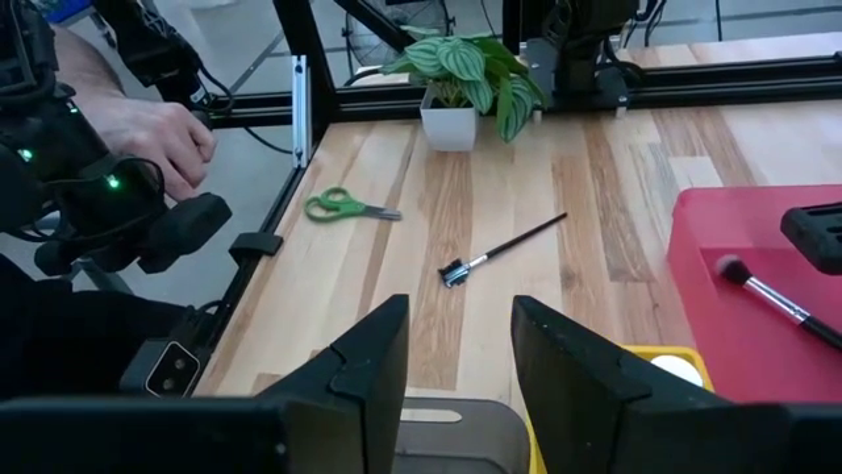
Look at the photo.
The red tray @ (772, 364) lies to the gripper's right.
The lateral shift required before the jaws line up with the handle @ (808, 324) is 11 inches right.
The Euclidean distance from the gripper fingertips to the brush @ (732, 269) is 14 inches.
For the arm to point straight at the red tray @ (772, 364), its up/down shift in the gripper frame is 6 inches down.
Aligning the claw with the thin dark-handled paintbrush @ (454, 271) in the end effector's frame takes 1 inch right and 5 inches down.
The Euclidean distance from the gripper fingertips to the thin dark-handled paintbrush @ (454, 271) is 12 inches.
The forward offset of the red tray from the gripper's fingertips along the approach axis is 7 inches.
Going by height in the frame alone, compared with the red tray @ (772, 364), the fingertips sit higher.
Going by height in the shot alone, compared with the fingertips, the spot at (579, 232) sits higher.
